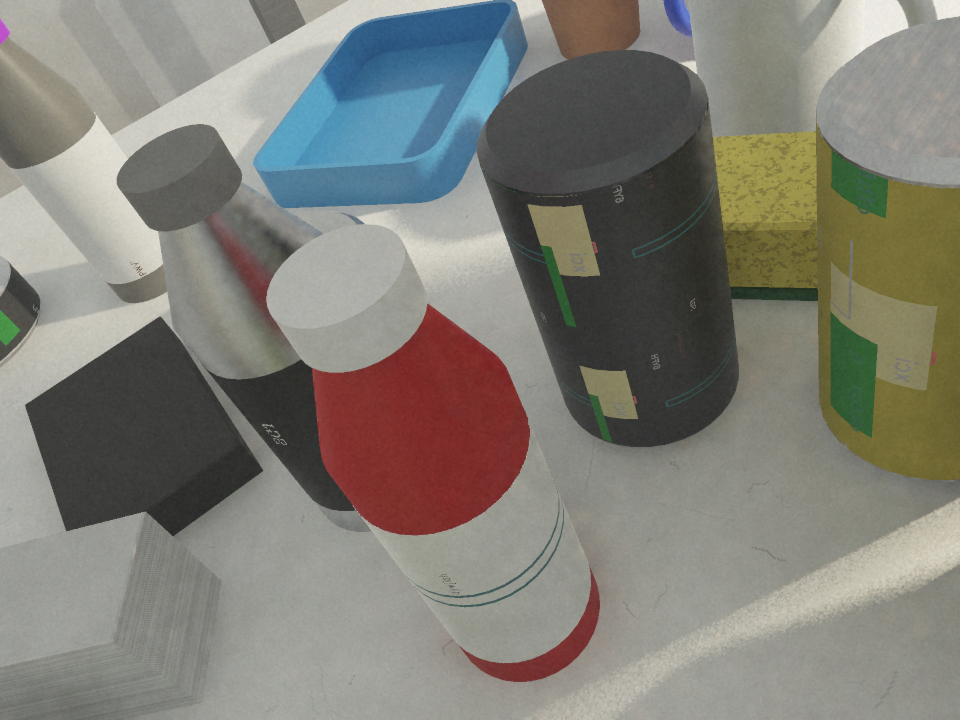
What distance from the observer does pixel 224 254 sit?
8.97 inches

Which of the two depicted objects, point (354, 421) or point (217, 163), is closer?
point (354, 421)

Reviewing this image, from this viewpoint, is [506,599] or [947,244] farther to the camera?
[506,599]

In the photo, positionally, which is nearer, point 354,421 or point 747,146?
point 354,421

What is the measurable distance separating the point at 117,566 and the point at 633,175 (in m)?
0.20

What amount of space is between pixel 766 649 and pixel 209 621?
0.19 metres

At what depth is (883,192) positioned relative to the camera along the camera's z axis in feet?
0.62

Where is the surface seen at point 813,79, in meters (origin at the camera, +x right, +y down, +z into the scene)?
(0.140, -0.118, 0.348)

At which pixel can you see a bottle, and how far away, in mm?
[437,454], 178 mm

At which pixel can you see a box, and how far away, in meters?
[139,436], 0.355 meters

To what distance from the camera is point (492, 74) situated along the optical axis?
0.48m

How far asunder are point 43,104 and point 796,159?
1.094 ft

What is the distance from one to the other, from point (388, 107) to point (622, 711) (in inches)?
15.52

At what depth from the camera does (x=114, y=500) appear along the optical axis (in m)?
0.33

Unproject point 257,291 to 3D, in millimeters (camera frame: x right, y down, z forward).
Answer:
(-62, -19, 233)

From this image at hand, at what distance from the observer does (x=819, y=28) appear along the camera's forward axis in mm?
333

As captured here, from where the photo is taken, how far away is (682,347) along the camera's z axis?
0.26m

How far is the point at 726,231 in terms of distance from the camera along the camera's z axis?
307 mm

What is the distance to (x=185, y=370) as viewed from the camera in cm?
37.6
